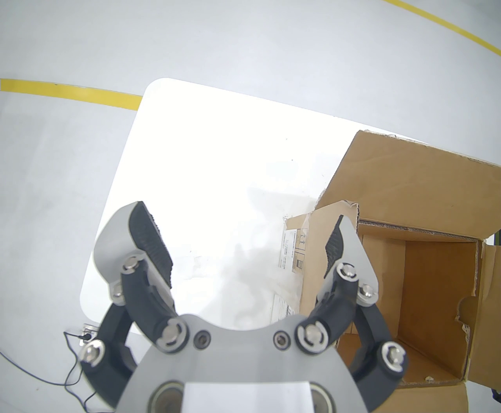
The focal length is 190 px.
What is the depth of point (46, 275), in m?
0.921
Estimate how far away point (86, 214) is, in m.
0.982
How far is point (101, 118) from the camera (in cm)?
106.0
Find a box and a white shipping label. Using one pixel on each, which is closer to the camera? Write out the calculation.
Box: pixel (430, 205), depth ≈ 23.1 cm
White shipping label: pixel (286, 261), depth ≈ 37.6 cm
Comparison: 23.1 < 37.6
Answer: box
